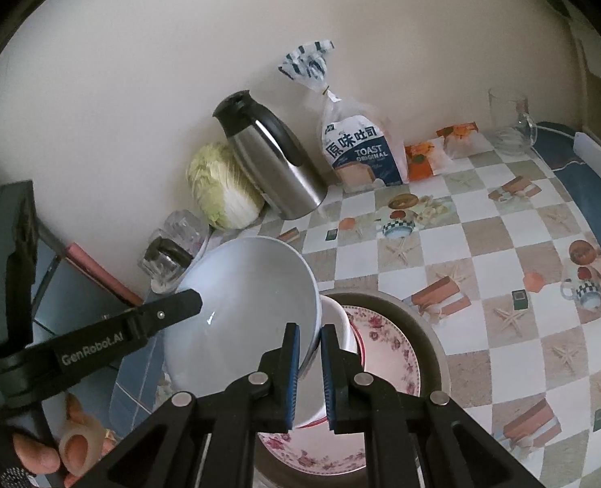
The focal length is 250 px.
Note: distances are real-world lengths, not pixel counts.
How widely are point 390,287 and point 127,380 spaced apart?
0.694 m

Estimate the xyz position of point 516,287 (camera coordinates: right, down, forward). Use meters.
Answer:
(0.256, 0.045, 0.209)

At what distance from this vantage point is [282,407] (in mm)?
64

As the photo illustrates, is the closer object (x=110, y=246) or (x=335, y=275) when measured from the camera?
(x=335, y=275)

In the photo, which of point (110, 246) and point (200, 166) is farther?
point (110, 246)

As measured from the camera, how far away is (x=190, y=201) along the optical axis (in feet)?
2.340

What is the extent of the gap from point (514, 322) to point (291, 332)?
259mm

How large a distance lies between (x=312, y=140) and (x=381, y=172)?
18.4 cm

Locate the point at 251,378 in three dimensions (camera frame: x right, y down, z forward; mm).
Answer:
(-17, 46, 75)

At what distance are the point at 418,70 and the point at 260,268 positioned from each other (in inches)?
18.20

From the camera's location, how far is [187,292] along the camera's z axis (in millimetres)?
159

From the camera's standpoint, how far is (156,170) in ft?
2.091

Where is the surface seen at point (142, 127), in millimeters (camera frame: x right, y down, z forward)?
(-433, -330, 530)

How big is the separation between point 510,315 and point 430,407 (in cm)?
24.3

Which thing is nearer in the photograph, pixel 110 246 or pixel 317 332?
pixel 317 332

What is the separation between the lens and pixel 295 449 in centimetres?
18.5

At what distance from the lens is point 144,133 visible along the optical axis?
1.778ft

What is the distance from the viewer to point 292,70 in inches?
14.03

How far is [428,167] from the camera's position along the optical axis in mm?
379

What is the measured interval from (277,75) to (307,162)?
197 millimetres

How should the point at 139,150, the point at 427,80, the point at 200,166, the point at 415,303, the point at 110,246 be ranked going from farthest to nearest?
the point at 110,246 → the point at 139,150 → the point at 200,166 → the point at 427,80 → the point at 415,303

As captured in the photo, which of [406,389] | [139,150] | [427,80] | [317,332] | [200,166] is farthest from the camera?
[139,150]

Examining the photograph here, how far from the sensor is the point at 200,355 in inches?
6.14
